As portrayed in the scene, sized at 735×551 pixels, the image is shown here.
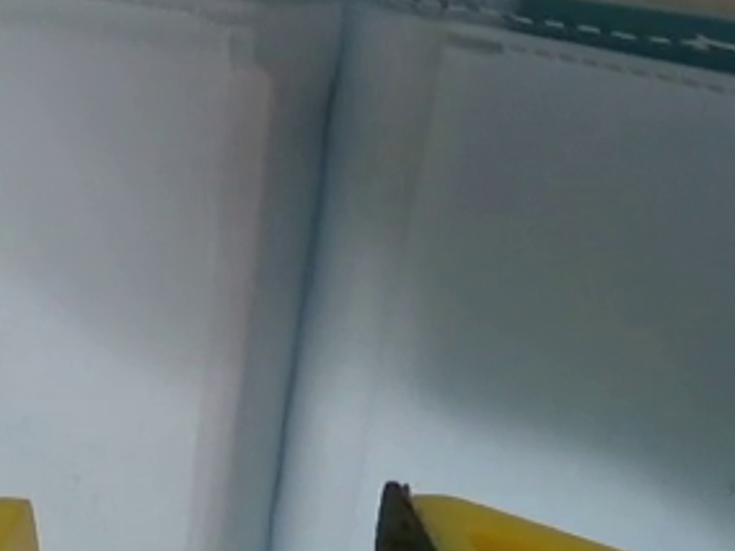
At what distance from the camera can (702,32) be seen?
10.2 cm

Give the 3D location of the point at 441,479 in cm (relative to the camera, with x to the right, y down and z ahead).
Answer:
(0.8, 2.3, 12.0)

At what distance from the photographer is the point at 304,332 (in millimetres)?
115

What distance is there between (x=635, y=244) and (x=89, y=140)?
0.188ft

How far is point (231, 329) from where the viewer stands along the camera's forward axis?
116mm

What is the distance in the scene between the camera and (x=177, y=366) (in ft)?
0.389

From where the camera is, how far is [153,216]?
11.1 cm

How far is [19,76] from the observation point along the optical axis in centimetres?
10.6

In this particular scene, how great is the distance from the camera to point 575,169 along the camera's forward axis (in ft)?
0.337

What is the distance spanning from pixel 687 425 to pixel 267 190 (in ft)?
0.161

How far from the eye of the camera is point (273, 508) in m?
0.127

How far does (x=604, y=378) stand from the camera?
0.112 metres

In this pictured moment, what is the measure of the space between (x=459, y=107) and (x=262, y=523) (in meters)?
0.058

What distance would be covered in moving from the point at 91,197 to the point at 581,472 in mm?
61

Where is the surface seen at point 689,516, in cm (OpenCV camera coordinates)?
(3.3, 2.5, 11.6)

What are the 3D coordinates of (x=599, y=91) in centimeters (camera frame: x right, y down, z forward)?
(2.1, -1.8, 9.9)

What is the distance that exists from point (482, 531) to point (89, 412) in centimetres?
5.8
